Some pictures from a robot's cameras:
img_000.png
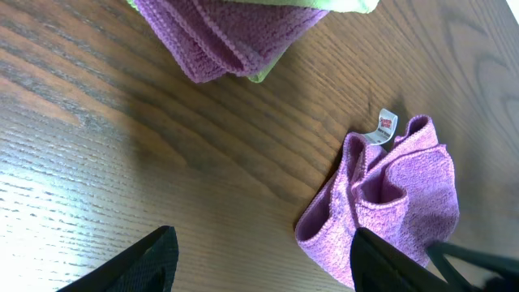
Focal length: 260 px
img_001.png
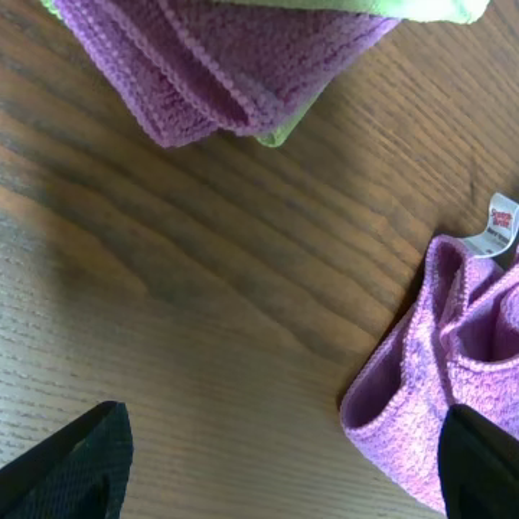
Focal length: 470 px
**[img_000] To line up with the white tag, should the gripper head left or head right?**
right

